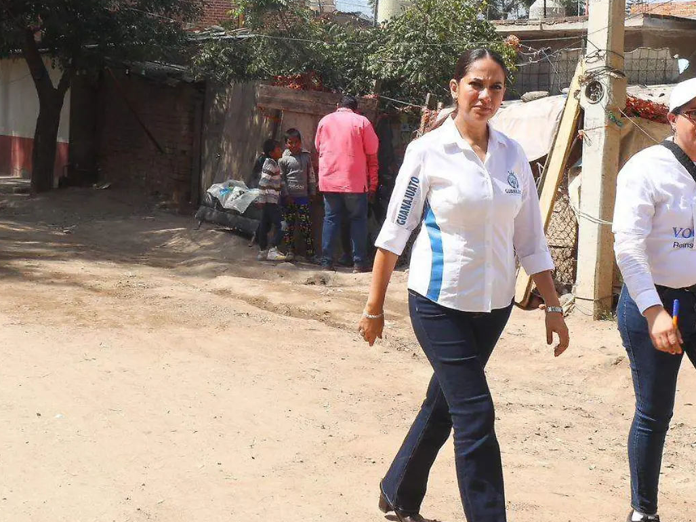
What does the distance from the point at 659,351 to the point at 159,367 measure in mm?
3834

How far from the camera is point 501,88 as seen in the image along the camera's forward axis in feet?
12.1

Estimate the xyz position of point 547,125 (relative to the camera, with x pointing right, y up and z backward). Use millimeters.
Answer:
(1900, 1293, -10083)

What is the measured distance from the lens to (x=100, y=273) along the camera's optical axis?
1064 cm

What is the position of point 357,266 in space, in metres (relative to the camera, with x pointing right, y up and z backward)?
(0.10, -0.05, -11.32)

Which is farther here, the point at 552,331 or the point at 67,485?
the point at 67,485

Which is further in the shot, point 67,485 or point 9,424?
point 9,424

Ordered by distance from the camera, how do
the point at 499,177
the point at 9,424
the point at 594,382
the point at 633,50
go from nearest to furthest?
the point at 499,177 < the point at 9,424 < the point at 594,382 < the point at 633,50

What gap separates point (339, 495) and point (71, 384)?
2280 millimetres

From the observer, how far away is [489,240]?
359 cm

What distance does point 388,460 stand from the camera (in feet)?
16.7

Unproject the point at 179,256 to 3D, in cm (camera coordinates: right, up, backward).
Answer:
(-191, 5, -1241)

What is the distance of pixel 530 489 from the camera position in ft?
15.6

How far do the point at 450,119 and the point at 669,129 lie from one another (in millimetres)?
5989

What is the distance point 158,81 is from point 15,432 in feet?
37.4

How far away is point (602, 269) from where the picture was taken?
338 inches

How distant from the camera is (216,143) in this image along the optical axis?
14.9 m

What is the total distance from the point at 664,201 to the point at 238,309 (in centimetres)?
574

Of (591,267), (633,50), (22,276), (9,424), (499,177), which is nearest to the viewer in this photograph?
(499,177)

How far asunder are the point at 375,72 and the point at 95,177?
7868 mm

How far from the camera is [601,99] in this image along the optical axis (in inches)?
332

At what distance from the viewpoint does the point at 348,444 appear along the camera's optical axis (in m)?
5.36

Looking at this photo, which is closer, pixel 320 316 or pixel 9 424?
pixel 9 424
